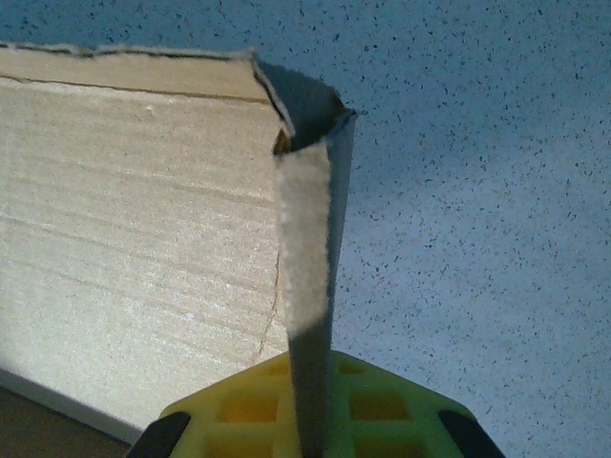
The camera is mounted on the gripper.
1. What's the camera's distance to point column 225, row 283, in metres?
Depth: 0.179 metres.
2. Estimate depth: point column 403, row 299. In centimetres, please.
About 26.2 centimetres.
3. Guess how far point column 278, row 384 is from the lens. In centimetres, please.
7.3 centimetres, roughly.
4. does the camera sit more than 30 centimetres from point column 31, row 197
No
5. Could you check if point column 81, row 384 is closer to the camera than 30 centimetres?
Yes
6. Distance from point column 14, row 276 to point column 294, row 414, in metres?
~0.183 metres
